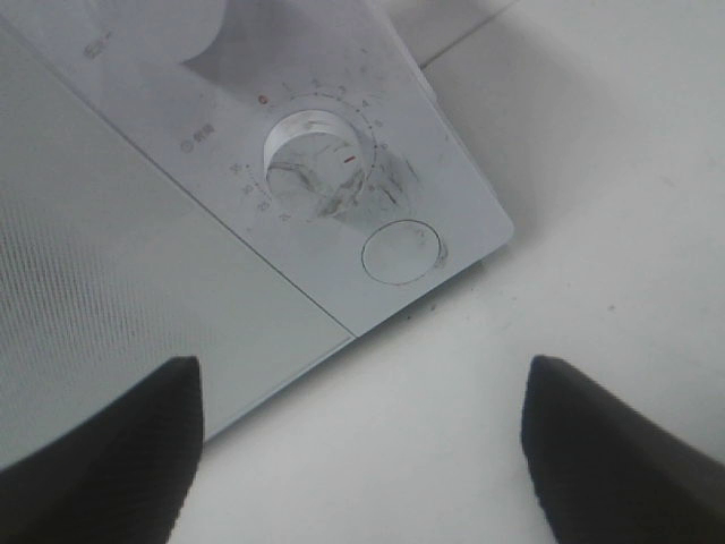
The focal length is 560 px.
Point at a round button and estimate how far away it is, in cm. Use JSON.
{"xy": [399, 251], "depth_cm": 25.0}
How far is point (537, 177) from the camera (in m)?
0.300
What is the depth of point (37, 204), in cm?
21.1
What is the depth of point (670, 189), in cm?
24.5
